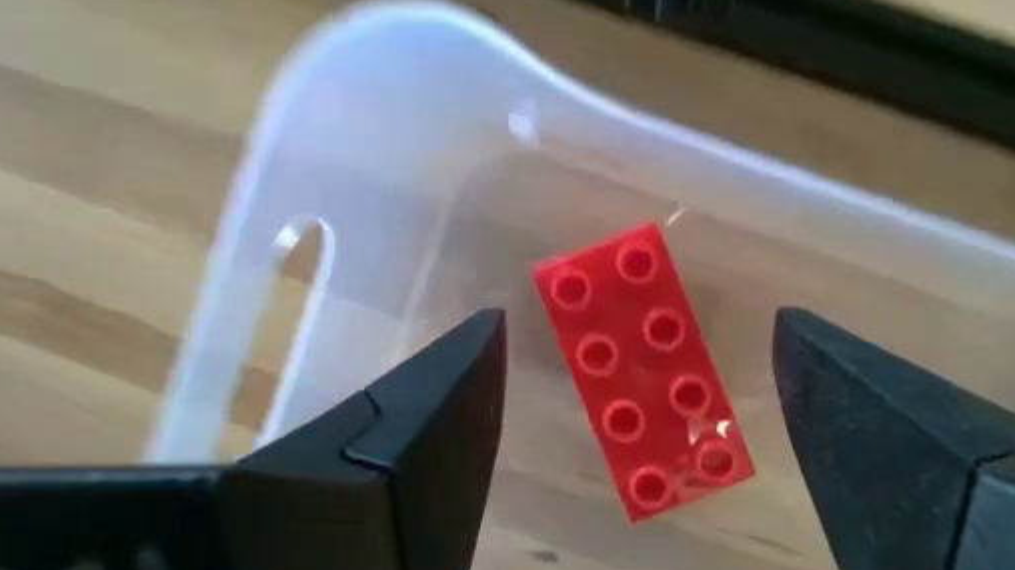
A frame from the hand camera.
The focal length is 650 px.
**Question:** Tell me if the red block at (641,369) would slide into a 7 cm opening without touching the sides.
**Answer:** Yes

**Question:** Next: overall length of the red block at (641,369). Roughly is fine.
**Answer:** Approx. 6 cm

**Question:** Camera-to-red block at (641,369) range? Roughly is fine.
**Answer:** Approx. 15 cm

